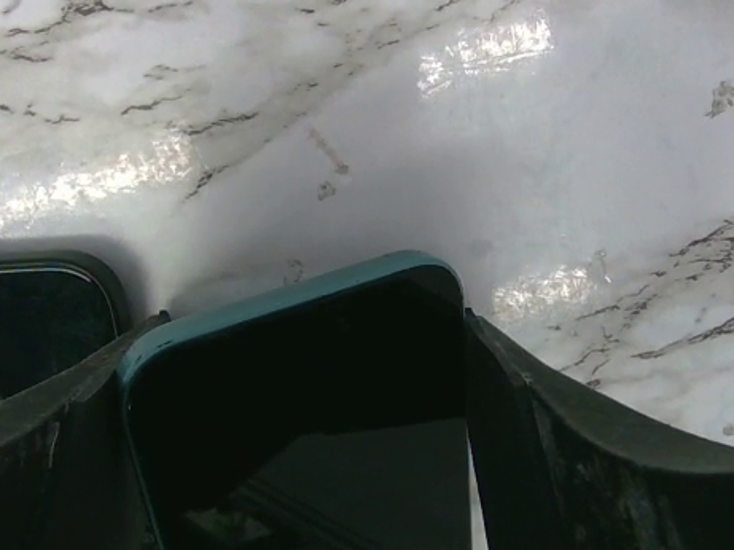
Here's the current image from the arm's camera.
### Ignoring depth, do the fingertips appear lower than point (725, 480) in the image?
No.

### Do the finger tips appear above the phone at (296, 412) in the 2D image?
Yes.

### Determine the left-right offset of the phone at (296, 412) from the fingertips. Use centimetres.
Left 0.3 cm.

